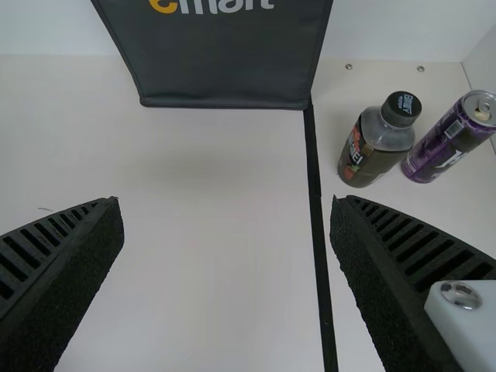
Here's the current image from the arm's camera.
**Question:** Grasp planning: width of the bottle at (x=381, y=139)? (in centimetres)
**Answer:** 7.6 centimetres

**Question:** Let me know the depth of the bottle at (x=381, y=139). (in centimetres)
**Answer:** 37.1 centimetres

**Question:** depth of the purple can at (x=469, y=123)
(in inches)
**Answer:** 14.2 inches

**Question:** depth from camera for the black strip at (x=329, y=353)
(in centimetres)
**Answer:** 38.3 centimetres

